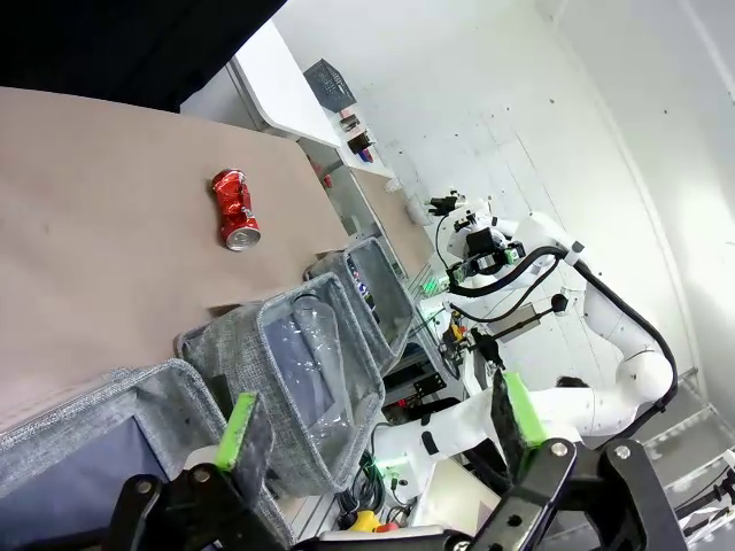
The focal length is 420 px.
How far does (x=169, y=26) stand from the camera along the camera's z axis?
1.572ft

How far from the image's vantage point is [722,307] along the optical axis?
208.9cm

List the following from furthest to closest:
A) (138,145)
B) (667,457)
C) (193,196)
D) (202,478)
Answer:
(667,457) → (193,196) → (138,145) → (202,478)

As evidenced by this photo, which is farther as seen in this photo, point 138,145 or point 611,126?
point 611,126

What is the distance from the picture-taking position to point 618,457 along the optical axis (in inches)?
3.36

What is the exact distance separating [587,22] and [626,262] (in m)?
1.846

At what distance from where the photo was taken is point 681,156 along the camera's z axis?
1.967m

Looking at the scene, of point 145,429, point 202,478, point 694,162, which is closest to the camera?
point 202,478

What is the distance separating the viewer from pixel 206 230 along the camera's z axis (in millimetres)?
562

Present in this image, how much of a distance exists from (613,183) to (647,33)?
52.79 inches

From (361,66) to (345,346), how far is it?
9.661 ft

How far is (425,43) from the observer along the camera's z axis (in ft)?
9.628

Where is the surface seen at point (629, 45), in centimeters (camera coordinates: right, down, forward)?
(159.9, -145.4, 189.1)

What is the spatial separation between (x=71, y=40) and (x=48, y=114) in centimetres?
13.9

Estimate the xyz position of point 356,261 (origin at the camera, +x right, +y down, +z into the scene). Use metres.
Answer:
(-0.029, -0.052, 1.006)

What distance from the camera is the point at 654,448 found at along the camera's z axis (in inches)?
99.18

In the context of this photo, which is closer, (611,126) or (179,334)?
(179,334)

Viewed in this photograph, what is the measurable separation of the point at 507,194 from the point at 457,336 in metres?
1.469

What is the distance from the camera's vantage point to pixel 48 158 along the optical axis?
340 mm

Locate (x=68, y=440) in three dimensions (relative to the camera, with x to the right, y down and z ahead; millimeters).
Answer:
(-232, 122, 247)

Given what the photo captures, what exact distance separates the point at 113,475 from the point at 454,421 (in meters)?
0.751

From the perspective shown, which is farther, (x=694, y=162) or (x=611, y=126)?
(x=611, y=126)

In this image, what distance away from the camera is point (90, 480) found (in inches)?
9.95
